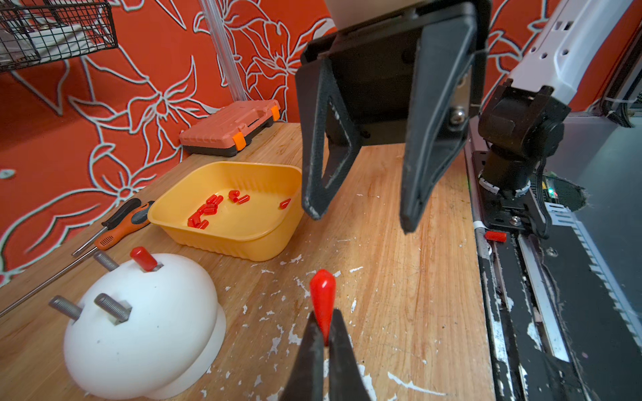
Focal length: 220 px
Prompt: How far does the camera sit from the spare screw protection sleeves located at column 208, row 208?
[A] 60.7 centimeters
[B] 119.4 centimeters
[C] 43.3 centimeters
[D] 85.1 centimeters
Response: [C] 43.3 centimeters

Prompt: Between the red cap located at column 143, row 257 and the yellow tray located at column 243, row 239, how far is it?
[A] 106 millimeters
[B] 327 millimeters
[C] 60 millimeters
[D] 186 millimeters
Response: [A] 106 millimeters

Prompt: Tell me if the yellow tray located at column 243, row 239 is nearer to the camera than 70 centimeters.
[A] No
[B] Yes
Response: [B] Yes

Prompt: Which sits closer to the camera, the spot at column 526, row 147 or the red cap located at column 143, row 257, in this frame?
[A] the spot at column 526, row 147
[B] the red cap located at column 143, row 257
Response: [B] the red cap located at column 143, row 257

